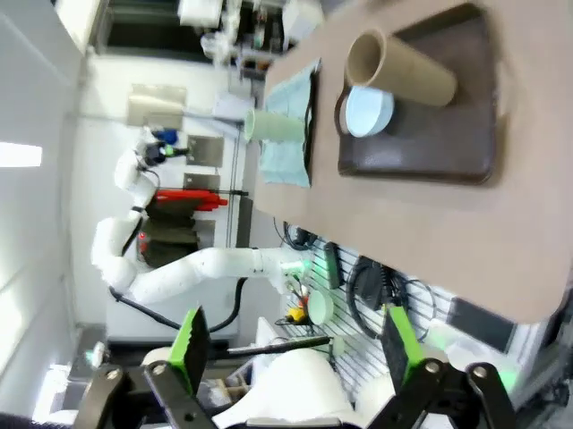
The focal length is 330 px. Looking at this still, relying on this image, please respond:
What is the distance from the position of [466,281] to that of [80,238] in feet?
15.48

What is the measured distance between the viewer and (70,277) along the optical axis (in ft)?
12.53

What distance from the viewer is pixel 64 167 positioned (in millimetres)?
3429

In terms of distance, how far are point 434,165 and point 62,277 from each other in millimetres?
4514

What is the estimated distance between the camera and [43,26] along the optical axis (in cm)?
206.9

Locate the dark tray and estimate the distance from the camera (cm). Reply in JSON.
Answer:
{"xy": [466, 116], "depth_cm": 41.8}

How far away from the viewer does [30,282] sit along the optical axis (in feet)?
8.50

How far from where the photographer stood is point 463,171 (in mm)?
431

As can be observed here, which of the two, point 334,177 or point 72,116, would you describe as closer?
point 334,177

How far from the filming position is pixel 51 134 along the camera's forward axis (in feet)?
9.58

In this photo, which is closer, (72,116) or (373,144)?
(373,144)

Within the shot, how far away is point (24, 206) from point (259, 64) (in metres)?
3.02

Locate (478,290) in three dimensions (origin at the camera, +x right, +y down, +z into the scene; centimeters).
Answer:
(26.8, 9.8, 40.3)

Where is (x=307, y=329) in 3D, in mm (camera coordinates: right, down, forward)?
(60, 377, 1098)

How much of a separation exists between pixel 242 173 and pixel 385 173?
4.21 metres

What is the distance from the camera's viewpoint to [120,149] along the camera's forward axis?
12.879 ft

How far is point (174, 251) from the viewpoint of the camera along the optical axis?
4163 mm

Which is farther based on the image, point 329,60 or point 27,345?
point 27,345
